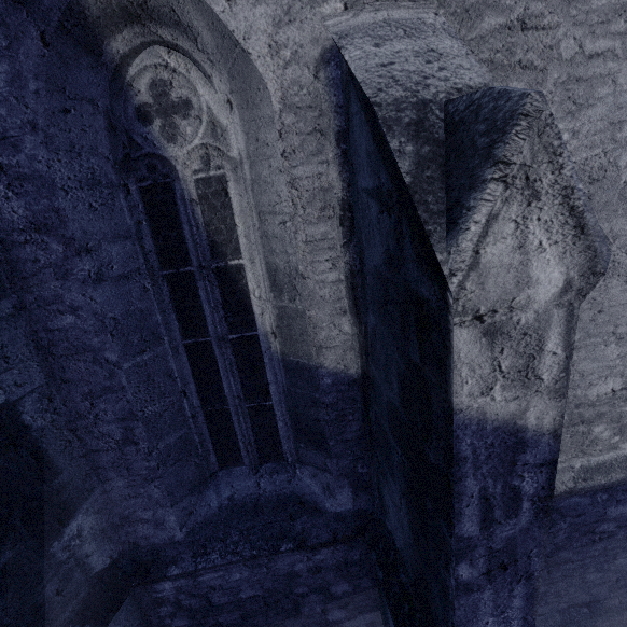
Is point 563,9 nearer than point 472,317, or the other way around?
point 472,317

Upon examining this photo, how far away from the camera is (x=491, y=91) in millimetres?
1152

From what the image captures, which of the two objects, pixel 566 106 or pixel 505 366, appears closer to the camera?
pixel 505 366

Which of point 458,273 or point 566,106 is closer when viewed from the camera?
point 458,273

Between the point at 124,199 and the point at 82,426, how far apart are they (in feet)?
5.54

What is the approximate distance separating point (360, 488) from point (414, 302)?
7.23ft

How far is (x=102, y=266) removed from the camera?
2.24m

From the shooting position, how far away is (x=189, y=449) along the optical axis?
2.96 m

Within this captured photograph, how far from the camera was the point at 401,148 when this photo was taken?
1390 mm

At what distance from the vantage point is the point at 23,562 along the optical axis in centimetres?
225

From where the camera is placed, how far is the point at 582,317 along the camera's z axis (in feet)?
8.98

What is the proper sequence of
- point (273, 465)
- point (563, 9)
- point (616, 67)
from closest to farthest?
point (563, 9)
point (616, 67)
point (273, 465)

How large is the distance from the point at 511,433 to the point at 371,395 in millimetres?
1265

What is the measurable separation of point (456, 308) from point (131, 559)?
3.42 m

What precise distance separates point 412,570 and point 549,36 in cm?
354

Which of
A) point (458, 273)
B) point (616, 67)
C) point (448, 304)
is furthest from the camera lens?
point (616, 67)

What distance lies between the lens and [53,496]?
2413 mm

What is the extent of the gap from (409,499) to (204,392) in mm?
1759

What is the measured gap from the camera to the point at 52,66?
180cm

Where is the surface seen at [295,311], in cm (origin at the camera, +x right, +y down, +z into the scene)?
(-13, -2, 251)

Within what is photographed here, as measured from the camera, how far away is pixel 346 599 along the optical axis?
3.34m

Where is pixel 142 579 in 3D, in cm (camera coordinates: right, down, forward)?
(-144, 222, 296)

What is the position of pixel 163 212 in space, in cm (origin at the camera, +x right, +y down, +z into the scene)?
(-106, -71, 238)
